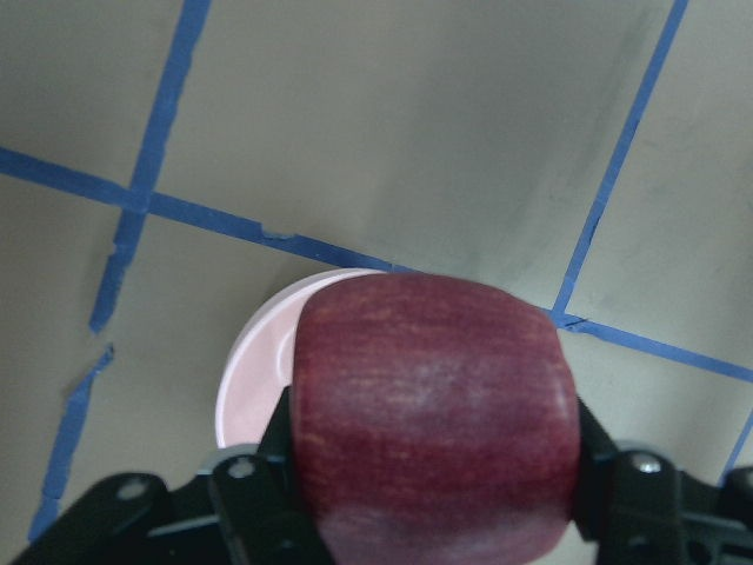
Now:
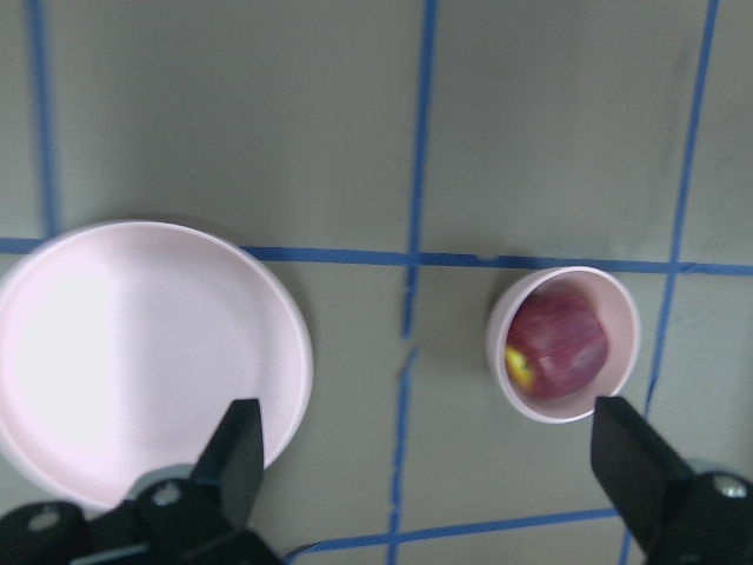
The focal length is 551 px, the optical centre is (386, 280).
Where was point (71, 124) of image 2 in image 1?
out of view
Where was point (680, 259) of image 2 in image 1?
[568, 309]
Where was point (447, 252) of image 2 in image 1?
[204, 204]
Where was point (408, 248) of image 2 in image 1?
[131, 179]
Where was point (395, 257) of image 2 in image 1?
[103, 187]
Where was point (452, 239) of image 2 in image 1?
[217, 185]
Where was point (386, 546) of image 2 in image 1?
out of view
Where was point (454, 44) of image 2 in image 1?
out of view
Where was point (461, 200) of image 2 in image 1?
[246, 124]
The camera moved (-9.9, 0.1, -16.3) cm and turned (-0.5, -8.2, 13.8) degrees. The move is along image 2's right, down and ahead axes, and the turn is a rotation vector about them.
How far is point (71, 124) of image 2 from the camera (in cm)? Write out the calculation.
In image 1: out of view, so can't triangulate
Estimated depth ~ 33.2 cm
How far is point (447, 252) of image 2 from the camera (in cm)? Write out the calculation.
In image 1: (204, 204)
Lens distortion: small
Corrected for the turn = (204, 204) rotated by (0.5, 8.2, -13.8) degrees = (274, 237)
Parallax in x = 274 - 447 = -173 px
Pixels from centre = 274 - 386 = -112 px
Depth = (focal length * move right - pixels from centre * move ahead) / parallax = (551 * (-9.9) - (-112) * (-16.3)) / (-173) = (-5454.9 - 1825.6) / (-173) = -7280.5 / (-173) = 42.1 cm
